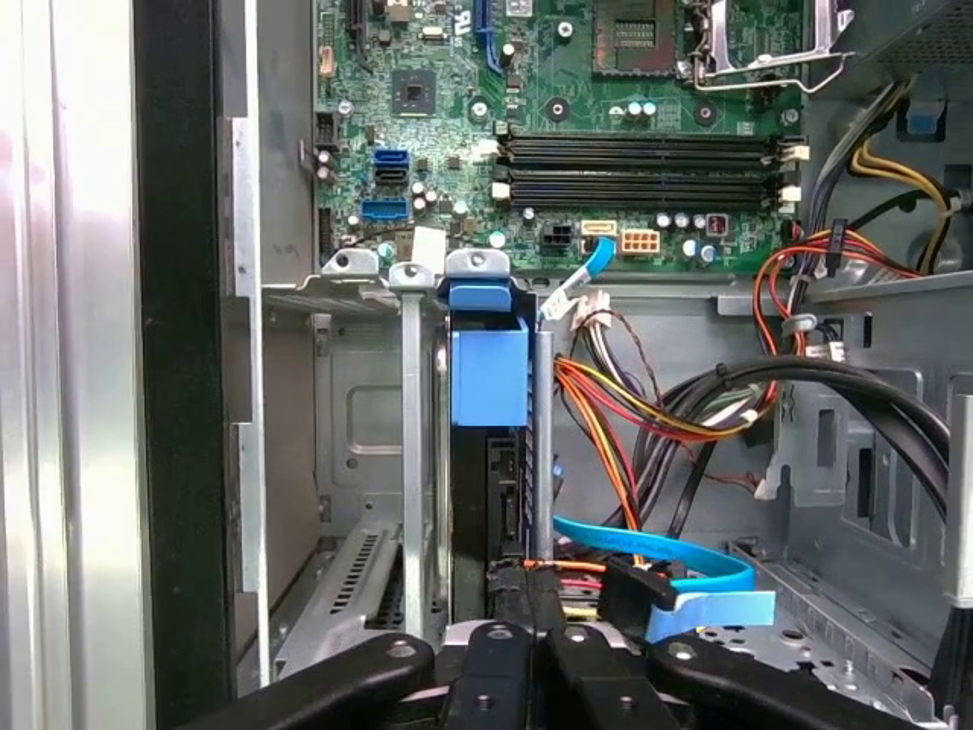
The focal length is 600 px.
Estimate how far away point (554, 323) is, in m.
0.31
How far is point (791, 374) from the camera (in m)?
0.25
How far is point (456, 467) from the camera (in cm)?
17.0
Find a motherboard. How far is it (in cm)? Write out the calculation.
Position in the image: (525, 128)
Opposite edges: (316, 136), (798, 136)
Span in the image = 798 − 316 = 482 px
True span ≈ 23.6 cm
Depth = focal length × true span ÷ span in the image = 600 × 23.6 ÷ 482 = 29.4 cm
